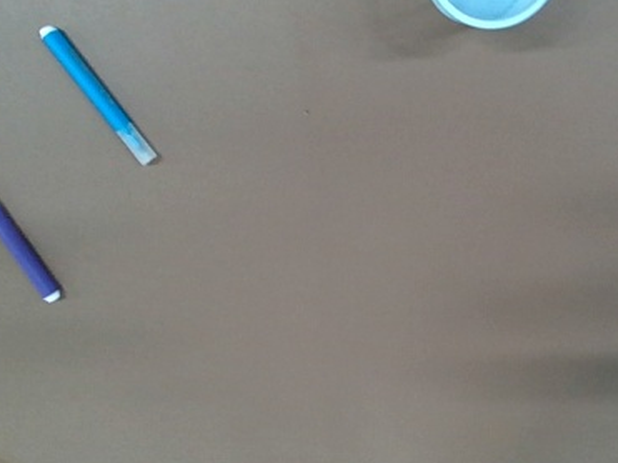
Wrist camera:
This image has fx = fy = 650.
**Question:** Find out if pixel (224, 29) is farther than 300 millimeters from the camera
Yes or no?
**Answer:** Yes.

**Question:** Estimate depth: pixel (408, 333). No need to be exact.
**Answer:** 595 millimeters.

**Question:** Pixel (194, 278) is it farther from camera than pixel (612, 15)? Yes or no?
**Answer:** Yes.

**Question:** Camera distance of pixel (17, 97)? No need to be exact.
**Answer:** 577 millimeters.

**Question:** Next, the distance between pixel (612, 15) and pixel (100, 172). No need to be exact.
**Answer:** 449 millimeters.

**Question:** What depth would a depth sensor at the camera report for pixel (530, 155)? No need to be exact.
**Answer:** 536 millimeters.

